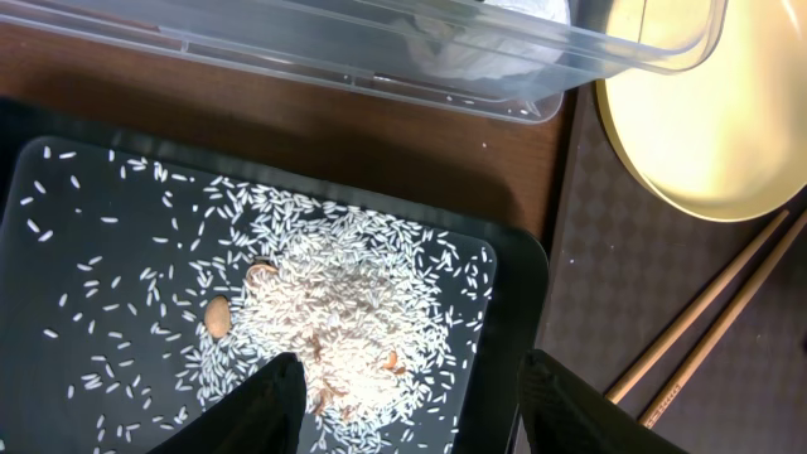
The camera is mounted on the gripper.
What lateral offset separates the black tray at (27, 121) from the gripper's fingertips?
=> 16 centimetres left to line up with the black tray at (27, 121).
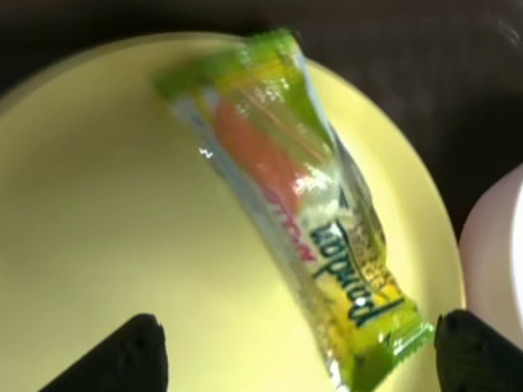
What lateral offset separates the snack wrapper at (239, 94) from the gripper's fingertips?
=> 2 centimetres left to line up with the snack wrapper at (239, 94).
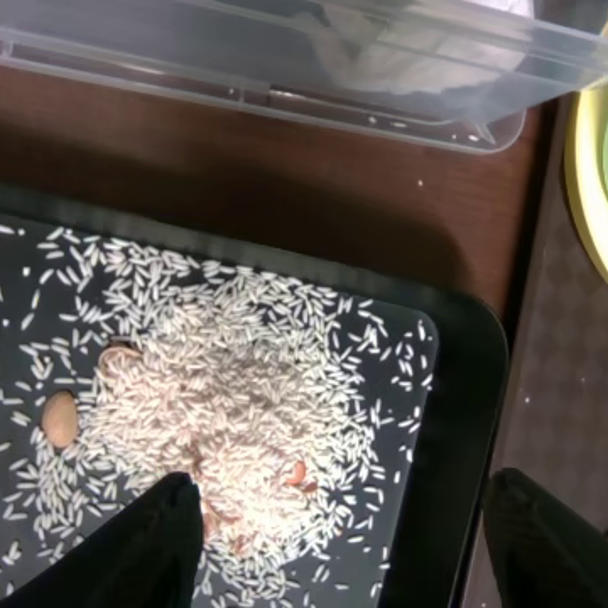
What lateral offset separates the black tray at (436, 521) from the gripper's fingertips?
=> 4 centimetres right to line up with the black tray at (436, 521).
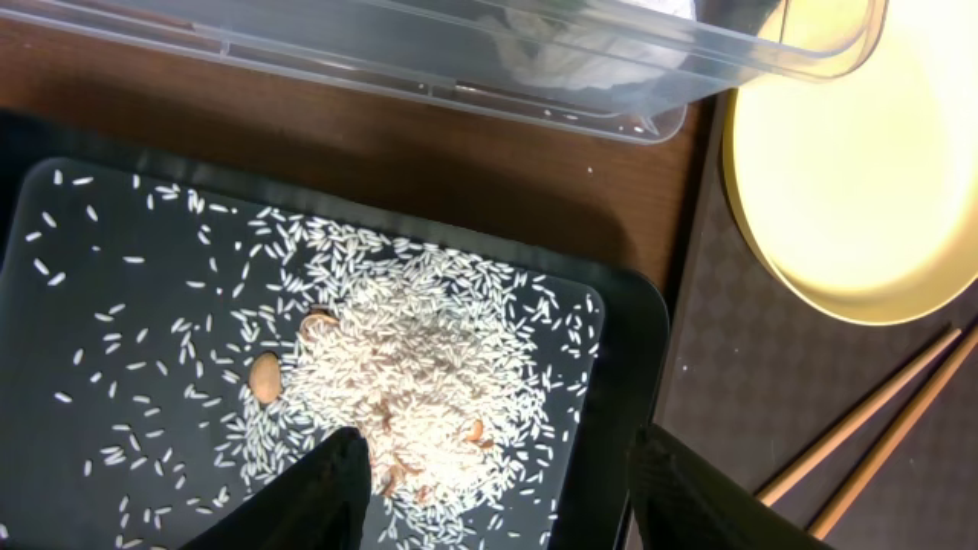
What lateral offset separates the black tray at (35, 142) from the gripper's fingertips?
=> 16 centimetres left to line up with the black tray at (35, 142).
